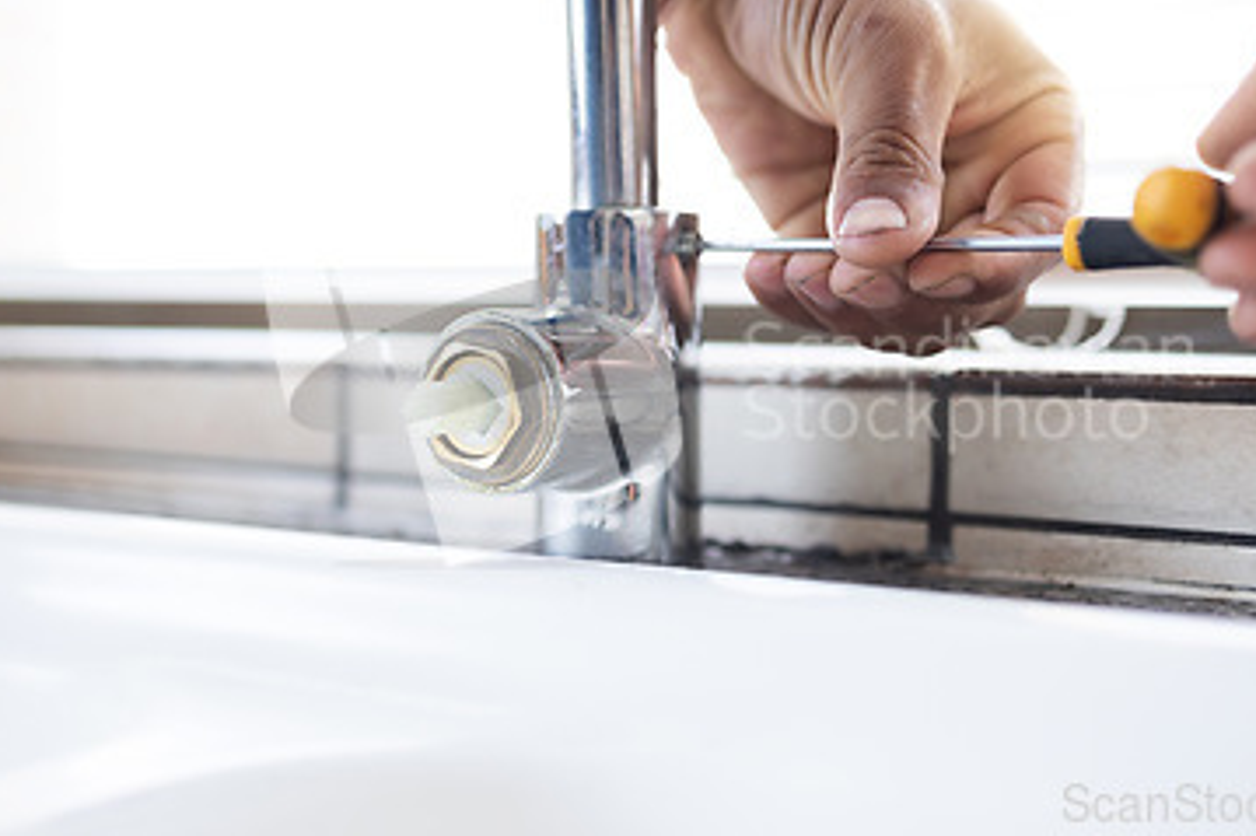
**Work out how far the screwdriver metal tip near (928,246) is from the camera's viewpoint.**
50.3 cm

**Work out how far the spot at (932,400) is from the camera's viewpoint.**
60.7 cm

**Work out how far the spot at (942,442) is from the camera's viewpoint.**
60.6 cm

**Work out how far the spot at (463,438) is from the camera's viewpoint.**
47.6 cm

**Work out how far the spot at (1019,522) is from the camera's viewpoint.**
59.3 cm

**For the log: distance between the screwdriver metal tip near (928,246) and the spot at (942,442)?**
11.9 cm

